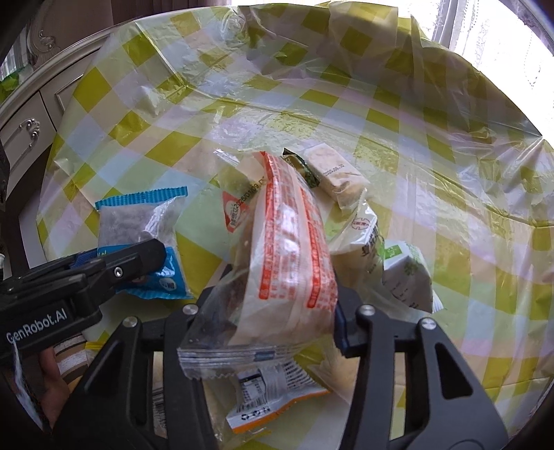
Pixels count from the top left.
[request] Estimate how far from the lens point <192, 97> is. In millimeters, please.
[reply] 294 millimeters.
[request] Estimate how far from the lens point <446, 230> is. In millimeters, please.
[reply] 175 millimeters.
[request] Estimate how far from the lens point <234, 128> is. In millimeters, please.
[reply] 248 millimeters.
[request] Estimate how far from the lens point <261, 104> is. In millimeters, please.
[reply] 287 millimeters.
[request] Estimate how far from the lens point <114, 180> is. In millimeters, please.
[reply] 195 millimeters.
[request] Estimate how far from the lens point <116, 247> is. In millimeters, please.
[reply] 104 millimeters.
